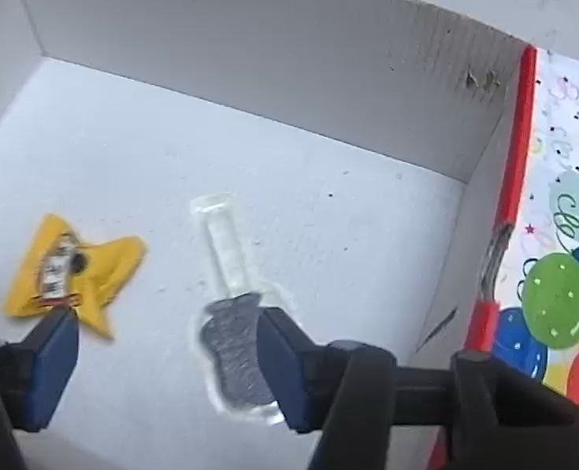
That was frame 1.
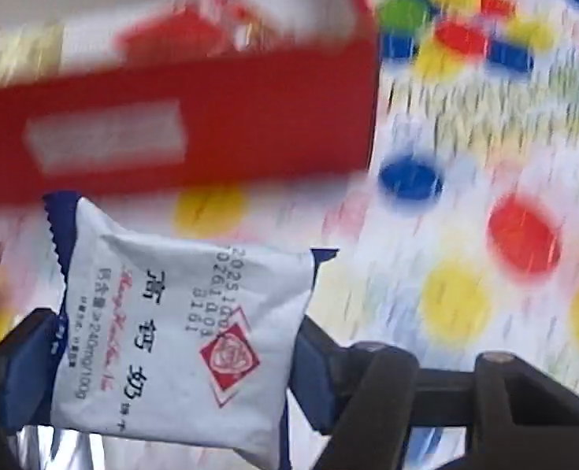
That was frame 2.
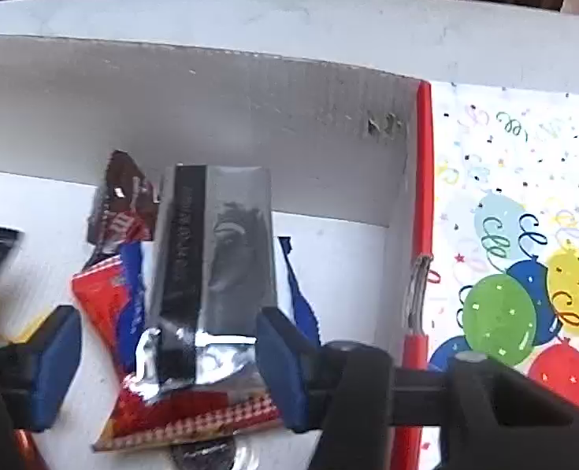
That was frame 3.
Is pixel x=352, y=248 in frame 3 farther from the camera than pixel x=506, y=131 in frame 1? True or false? True.
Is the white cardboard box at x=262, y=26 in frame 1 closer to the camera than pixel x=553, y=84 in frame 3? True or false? True.
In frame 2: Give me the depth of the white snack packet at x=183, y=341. Approx. 0.126 m.
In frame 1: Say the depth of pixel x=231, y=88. Approx. 0.316 m.
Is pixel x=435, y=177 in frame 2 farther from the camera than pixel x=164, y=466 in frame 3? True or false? True.
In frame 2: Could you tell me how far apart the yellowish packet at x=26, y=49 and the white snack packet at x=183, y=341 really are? Approx. 0.395 m.
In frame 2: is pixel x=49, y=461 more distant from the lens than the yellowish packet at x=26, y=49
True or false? False.
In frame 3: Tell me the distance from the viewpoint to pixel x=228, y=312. Approx. 0.203 m.
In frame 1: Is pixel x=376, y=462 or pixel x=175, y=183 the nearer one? Pixel x=376, y=462.
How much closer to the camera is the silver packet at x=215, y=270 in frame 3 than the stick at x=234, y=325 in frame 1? 0.056 m.
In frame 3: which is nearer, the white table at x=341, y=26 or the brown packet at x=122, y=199 The brown packet.
